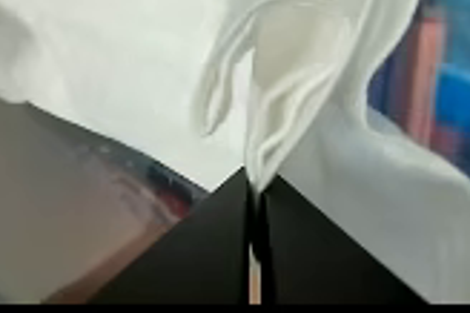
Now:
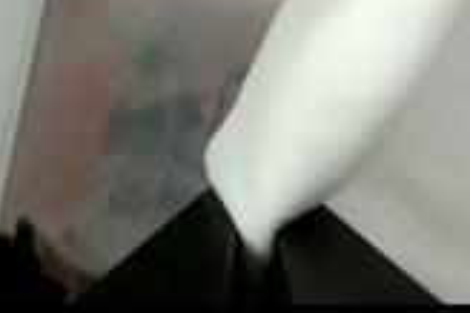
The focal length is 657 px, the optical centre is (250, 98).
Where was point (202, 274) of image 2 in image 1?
on the gripper
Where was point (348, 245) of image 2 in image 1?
on the gripper
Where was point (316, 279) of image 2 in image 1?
on the gripper
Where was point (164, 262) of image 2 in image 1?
on the gripper
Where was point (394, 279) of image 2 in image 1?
on the gripper
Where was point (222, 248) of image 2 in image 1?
on the gripper
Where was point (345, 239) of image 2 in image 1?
on the gripper
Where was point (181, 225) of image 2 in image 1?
on the gripper
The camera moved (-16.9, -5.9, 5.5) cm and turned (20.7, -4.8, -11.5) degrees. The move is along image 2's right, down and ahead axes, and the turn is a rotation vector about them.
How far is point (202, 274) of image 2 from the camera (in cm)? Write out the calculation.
Same point in image 1: it moves with the camera, so can't triangulate
Depth ~ 13.2 cm
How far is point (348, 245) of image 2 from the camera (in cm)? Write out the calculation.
Same point in image 1: it moves with the camera, so can't triangulate
Depth ~ 14.6 cm
